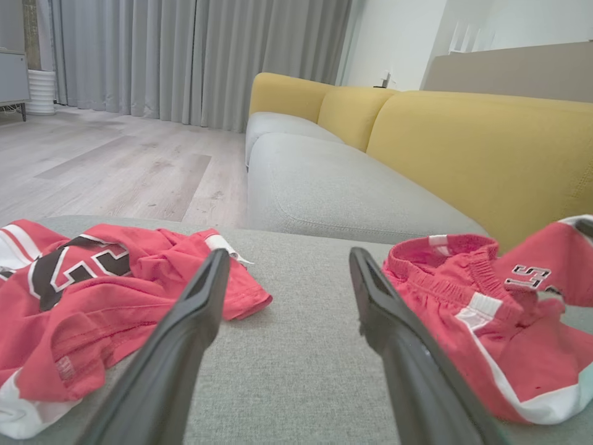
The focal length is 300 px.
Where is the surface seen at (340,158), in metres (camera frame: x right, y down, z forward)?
(0.154, -0.227, 1.087)

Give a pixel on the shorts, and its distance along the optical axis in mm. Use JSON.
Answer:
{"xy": [511, 321], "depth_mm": 217}

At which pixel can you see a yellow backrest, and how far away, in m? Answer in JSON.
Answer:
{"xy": [511, 148], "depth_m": 0.780}

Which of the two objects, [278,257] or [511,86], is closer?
[278,257]

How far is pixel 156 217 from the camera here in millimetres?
1203

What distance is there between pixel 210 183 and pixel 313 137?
2.069 ft

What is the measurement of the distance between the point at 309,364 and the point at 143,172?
1755 mm

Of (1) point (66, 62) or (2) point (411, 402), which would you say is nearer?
(2) point (411, 402)

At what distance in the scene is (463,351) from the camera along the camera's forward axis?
0.205 m

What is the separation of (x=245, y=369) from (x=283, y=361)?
0.093ft

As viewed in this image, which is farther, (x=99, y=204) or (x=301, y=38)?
(x=301, y=38)

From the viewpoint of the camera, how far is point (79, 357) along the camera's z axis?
154 millimetres

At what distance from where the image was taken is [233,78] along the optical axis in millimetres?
3362

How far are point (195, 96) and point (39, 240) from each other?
352.7cm

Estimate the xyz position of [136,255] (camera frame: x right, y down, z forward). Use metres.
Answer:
(-0.132, 0.027, 0.242)

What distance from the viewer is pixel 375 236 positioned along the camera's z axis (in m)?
0.633

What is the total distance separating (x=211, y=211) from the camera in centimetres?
135.9

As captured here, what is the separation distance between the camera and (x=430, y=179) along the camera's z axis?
3.564 ft

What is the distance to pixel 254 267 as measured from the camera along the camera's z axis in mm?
325
